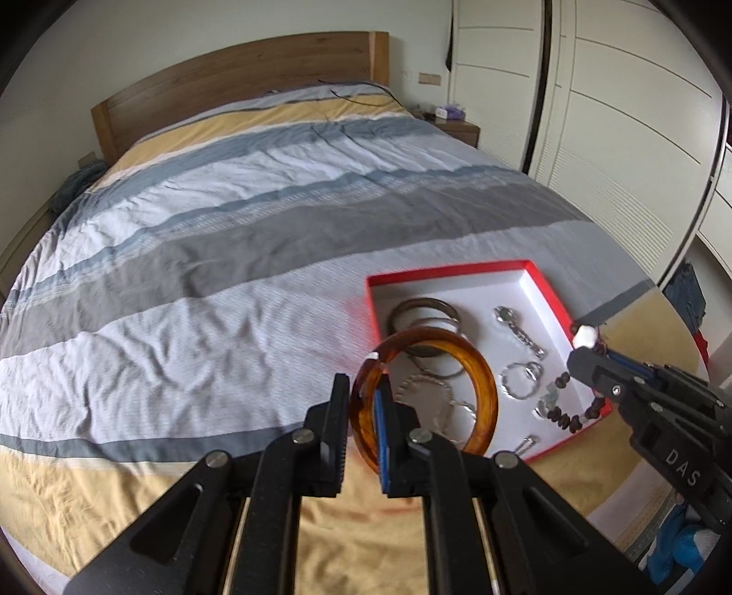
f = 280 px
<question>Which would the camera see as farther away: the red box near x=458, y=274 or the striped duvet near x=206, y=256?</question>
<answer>The striped duvet is deeper.</answer>
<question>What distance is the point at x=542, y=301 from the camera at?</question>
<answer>Approximately 0.278 m.</answer>
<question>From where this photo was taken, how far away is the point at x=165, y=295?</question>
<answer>Roughly 0.309 m.</answer>
